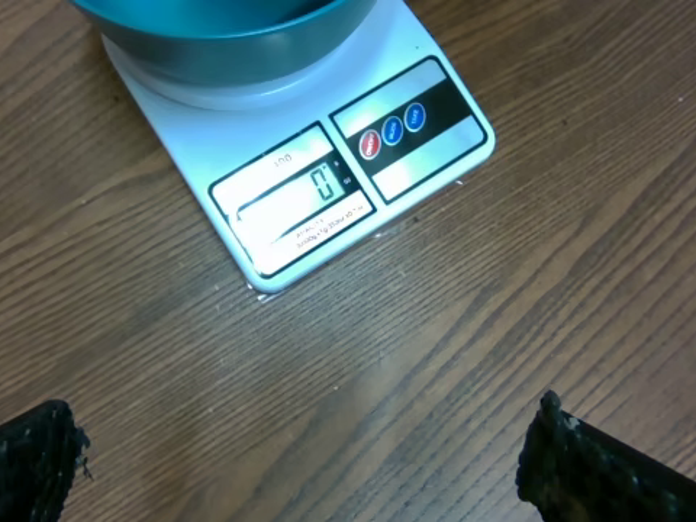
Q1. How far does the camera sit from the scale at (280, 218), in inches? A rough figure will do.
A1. 9 inches.

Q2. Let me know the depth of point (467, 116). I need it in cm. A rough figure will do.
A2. 25 centimeters.

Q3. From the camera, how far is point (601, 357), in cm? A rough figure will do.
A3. 25 centimeters.

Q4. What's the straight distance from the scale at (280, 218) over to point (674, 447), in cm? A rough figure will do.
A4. 23 centimeters.

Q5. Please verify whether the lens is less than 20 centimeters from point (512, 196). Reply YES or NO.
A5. NO.

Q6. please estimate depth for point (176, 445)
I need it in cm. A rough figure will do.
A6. 22 centimeters.

